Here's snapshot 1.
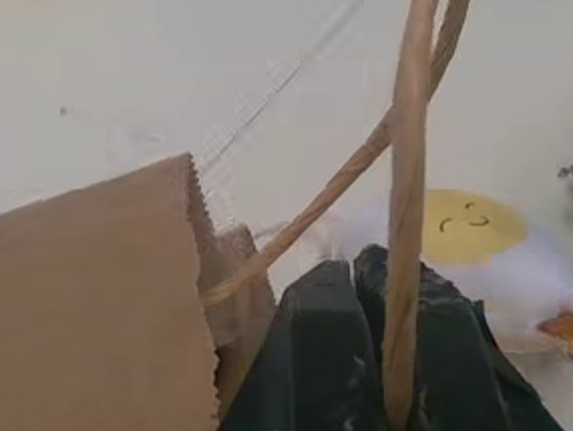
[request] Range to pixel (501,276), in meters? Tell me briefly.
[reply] Approximately 0.250 metres.
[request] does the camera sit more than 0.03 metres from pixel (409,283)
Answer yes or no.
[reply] Yes
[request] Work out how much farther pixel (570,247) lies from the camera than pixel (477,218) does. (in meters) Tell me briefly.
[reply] 0.043 metres farther.
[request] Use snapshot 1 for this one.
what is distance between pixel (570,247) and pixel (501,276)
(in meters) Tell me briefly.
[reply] That's roughly 0.074 metres.
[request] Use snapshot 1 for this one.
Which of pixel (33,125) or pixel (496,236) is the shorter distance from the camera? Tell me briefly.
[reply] I'd say pixel (496,236).
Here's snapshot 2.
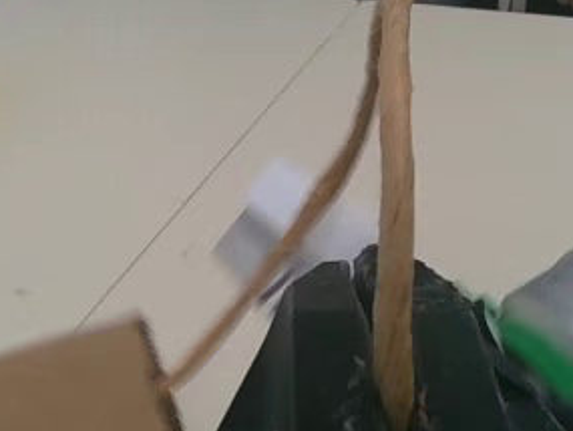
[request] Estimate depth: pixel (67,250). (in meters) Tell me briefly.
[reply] Its depth is about 0.425 metres.
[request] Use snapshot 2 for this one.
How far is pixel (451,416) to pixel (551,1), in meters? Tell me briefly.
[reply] My estimate is 0.956 metres.
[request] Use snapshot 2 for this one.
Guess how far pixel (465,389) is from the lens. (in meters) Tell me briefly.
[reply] Maybe 0.065 metres.
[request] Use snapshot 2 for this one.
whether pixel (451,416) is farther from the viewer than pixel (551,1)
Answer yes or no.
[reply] No
